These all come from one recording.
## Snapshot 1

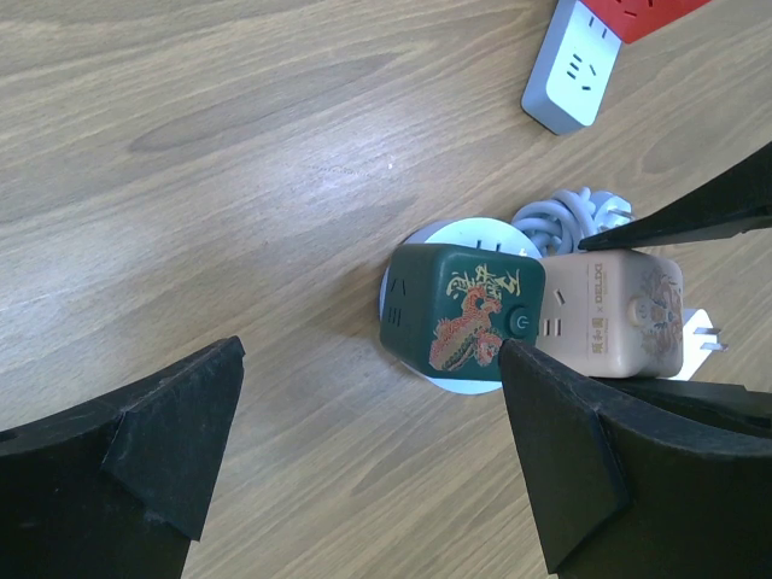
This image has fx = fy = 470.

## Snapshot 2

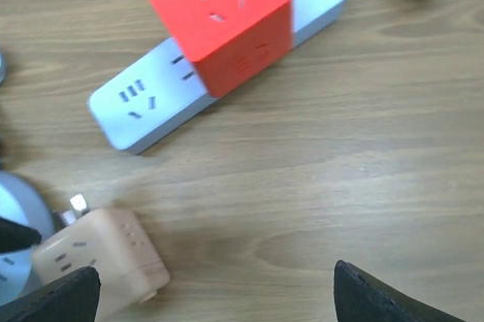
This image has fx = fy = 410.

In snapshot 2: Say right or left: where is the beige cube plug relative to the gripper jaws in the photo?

left

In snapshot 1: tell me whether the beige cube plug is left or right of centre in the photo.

right

